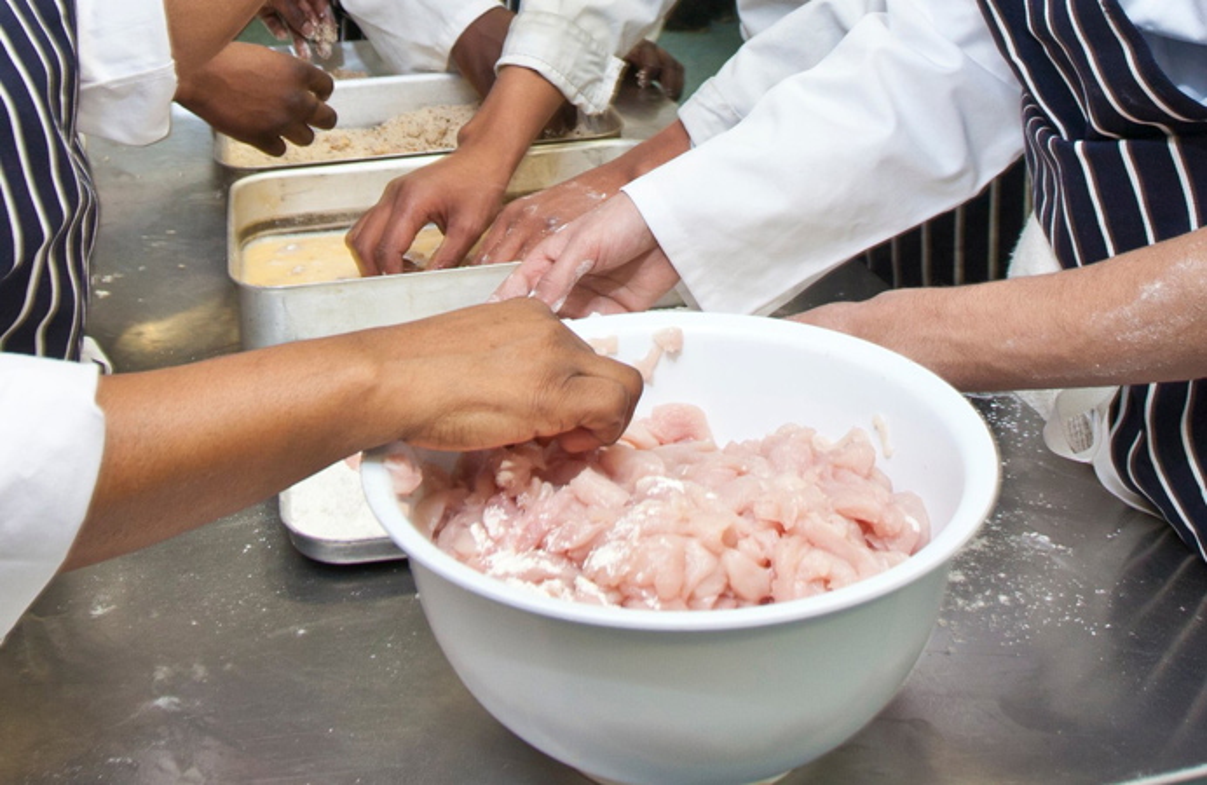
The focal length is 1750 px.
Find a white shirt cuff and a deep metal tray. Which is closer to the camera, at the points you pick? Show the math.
White shirt cuff: pixel (564, 58), depth ≈ 136.4 cm
Deep metal tray: pixel (391, 105), depth ≈ 153.6 cm
Depths: 136.4 < 153.6
Answer: white shirt cuff
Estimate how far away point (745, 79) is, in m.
1.172
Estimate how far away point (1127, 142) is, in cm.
92.8
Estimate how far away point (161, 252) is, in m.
1.288
